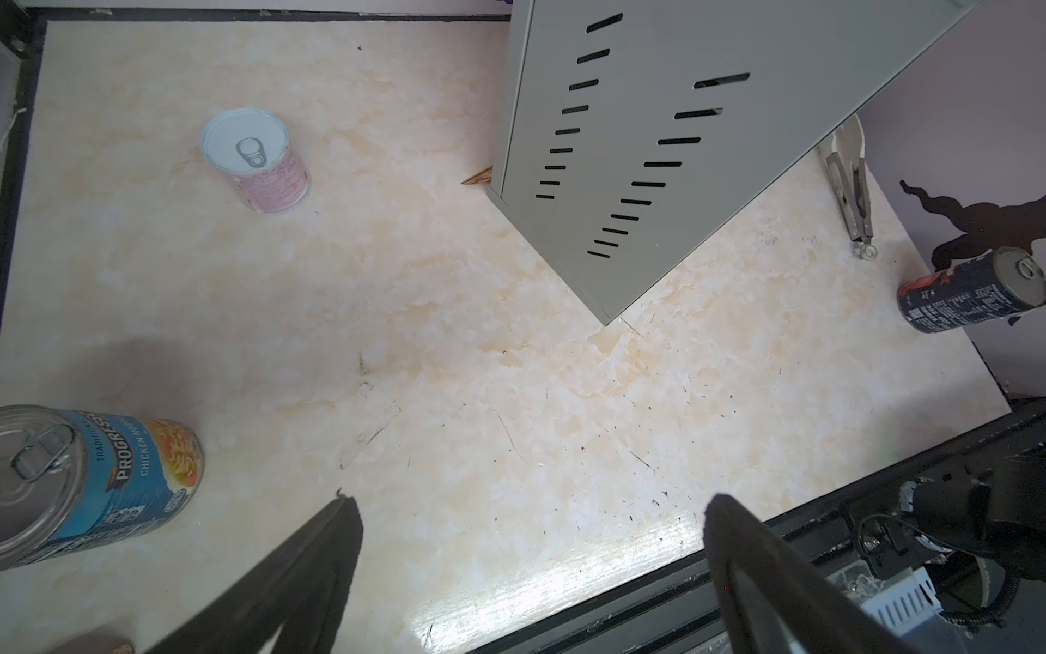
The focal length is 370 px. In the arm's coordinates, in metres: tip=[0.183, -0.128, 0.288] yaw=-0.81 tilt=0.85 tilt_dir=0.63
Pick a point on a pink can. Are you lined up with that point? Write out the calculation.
Pink can: pixel (245, 141)
Spot straight below the gripper: (480, 481)
Offset right in the picture ≈ -0.242 m
Offset up in the picture ≈ 0.287 m
Picture right, in the arm's axes = (cos(yaw), sin(yaw)) = (cos(-0.81), sin(-0.81)) = (0.689, -0.724)
Picture up, in the arm's axes = (-sin(yaw), cos(yaw)) = (0.724, 0.689)
Move = offset right × picture right + offset up × picture up = -0.242 × (0.689, -0.724) + 0.287 × (0.724, 0.689) = (0.041, 0.373) m
Goal = tip + move = (0.183, -0.128) + (0.041, 0.373) = (0.224, 0.245) m
Length of the move = √(0.041² + 0.373²) = 0.375 m
Lined up (within 0.02 m)? 0.375 ≥ 0.02, so no
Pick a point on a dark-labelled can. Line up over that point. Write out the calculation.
Dark-labelled can: pixel (99, 475)
Spot straight below the gripper: (480, 481)
Offset right in the picture ≈ -0.237 m
Offset up in the picture ≈ 0.009 m
Picture right, in the arm's axes = (cos(yaw), sin(yaw)) = (cos(-0.81), sin(-0.81)) = (0.689, -0.724)
Picture up, in the arm's axes = (-sin(yaw), cos(yaw)) = (0.724, 0.689)
Move = offset right × picture right + offset up × picture up = -0.237 × (0.689, -0.724) + 0.009 × (0.724, 0.689) = (-0.157, 0.178) m
Goal = tip + move = (0.183, -0.128) + (-0.157, 0.178) = (0.026, 0.050) m
Length of the move = √((-0.157)² + 0.178²) = 0.237 m
Lined up to begin with (within 0.02 m)? 0.237 ≥ 0.02, so no
